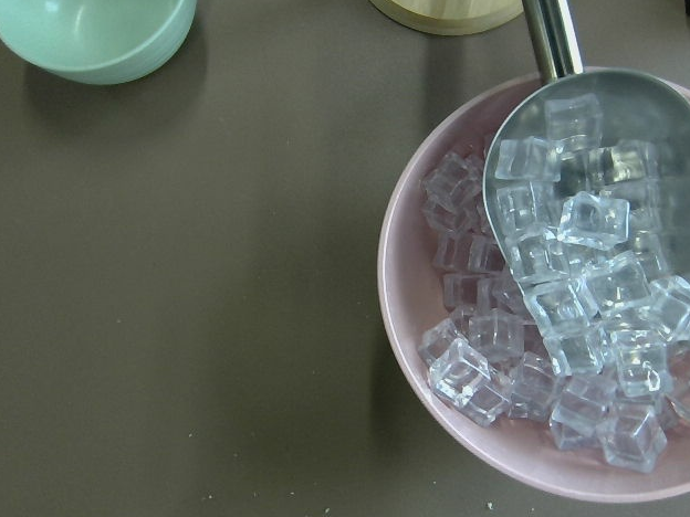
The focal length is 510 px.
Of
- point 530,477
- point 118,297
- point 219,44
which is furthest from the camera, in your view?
point 219,44

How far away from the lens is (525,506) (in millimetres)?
309

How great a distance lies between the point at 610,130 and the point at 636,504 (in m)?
0.223

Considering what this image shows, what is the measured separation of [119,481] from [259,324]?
0.133 meters

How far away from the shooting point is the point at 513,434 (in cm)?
27.0

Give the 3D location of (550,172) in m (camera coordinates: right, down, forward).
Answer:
(0.101, -0.042, 0.251)

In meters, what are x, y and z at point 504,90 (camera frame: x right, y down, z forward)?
(0.078, -0.082, 0.249)

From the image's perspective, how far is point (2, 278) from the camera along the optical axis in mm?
355

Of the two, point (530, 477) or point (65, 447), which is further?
point (65, 447)

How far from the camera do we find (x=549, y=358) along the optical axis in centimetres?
26.3

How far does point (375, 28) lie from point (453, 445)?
0.955ft

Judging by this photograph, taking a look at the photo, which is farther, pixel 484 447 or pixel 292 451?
pixel 292 451

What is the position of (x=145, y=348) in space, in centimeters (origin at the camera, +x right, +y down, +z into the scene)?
(-13.2, 6.0, 34.1)

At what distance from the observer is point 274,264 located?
344 mm

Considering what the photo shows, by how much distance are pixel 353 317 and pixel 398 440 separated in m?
0.082

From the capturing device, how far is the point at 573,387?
0.802ft

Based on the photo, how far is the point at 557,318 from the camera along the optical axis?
24.2 cm

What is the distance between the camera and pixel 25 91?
0.377 metres

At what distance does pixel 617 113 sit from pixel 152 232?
0.951 ft

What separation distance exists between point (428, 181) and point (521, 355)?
0.104 m

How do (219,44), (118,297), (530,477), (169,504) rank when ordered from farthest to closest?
(219,44) → (118,297) → (169,504) → (530,477)

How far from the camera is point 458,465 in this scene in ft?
1.035

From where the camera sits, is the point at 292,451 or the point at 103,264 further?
the point at 103,264
